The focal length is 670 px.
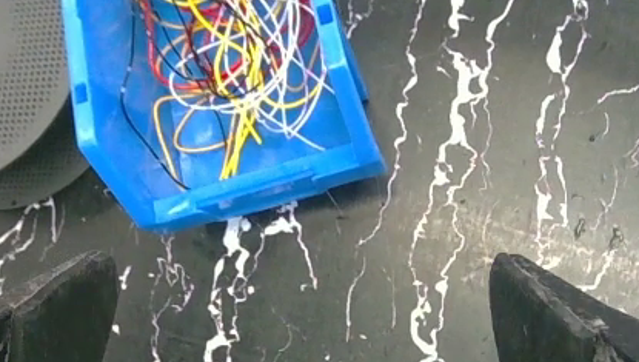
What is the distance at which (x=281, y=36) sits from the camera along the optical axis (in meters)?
0.458

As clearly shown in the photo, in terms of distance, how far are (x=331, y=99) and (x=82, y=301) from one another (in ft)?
1.094

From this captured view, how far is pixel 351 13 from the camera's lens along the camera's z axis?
0.469m

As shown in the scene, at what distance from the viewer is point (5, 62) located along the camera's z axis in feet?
1.450

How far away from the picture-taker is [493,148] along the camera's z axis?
1.390 ft

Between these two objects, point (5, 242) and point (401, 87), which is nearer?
point (401, 87)

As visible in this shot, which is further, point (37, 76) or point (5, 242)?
point (5, 242)

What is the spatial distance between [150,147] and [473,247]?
0.208 metres

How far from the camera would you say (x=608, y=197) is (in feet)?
1.315

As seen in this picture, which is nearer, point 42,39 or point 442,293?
point 442,293

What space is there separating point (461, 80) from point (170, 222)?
0.208 meters

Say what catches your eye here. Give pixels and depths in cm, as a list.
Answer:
- bin (259, 179): 39.4 cm

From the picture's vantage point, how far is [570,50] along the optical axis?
427 mm

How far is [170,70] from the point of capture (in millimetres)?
474

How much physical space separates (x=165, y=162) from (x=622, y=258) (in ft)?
0.951

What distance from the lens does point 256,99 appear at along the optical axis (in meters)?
0.453

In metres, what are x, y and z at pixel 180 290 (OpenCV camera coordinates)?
(-0.092, 0.073, 0.449)

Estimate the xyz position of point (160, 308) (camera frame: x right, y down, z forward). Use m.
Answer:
(-0.106, 0.086, 0.449)
